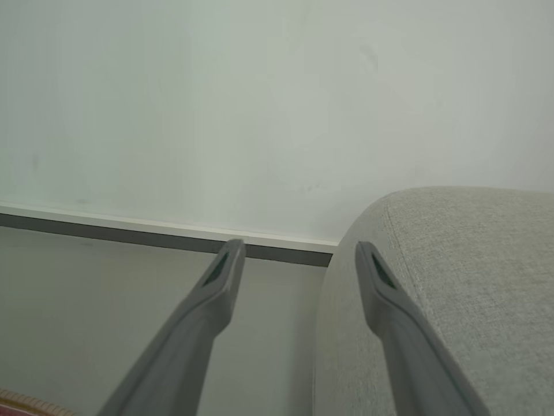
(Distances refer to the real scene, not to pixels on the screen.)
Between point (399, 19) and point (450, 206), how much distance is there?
12.56 inches

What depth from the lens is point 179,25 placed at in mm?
452

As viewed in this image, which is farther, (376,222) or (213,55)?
(213,55)

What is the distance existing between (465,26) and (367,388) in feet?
1.603

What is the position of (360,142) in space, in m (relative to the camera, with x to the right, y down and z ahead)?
(0.147, -0.116, 0.497)

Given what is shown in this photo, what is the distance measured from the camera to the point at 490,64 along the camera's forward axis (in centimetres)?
40.6

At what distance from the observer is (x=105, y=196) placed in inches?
25.06

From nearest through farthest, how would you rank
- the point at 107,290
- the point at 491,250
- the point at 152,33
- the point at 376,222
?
1. the point at 491,250
2. the point at 376,222
3. the point at 152,33
4. the point at 107,290

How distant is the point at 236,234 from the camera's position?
24.31 inches

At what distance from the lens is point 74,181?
0.627 metres

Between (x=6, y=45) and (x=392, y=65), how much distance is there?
637mm

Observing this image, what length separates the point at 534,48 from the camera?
1.261ft

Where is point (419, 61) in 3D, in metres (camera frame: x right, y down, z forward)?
(0.215, -0.223, 0.422)

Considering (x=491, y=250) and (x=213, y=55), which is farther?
(x=213, y=55)

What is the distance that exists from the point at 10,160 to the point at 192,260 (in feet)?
1.402

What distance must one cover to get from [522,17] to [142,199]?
72.8cm

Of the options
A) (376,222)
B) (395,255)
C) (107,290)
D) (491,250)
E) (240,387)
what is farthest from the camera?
(107,290)

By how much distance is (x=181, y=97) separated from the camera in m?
0.506

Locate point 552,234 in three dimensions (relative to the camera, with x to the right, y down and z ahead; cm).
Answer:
(19.8, 1.8, 17.9)

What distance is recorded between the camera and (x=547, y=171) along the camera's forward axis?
0.468 metres

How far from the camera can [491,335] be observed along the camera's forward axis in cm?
12.8

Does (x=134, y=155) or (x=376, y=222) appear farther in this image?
(x=134, y=155)
